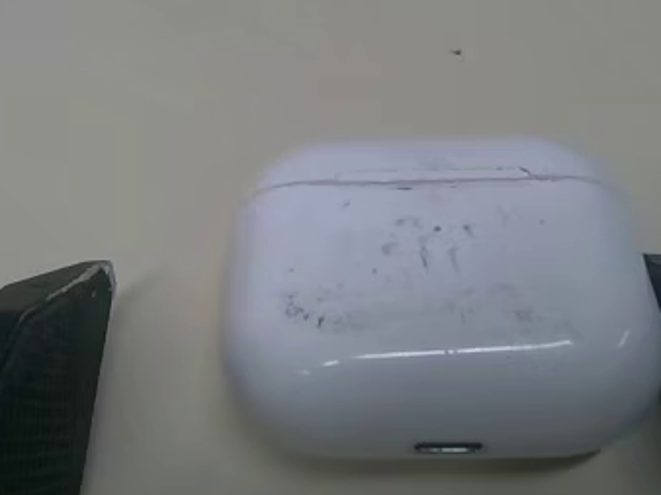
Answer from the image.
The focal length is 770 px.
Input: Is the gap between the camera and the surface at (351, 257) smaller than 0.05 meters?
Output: no
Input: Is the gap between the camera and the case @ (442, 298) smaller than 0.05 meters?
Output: no
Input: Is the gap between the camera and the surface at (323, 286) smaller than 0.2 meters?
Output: yes
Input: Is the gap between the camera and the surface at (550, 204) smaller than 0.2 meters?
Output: yes
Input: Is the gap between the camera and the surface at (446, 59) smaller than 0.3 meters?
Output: yes
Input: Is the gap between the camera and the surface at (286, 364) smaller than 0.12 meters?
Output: yes
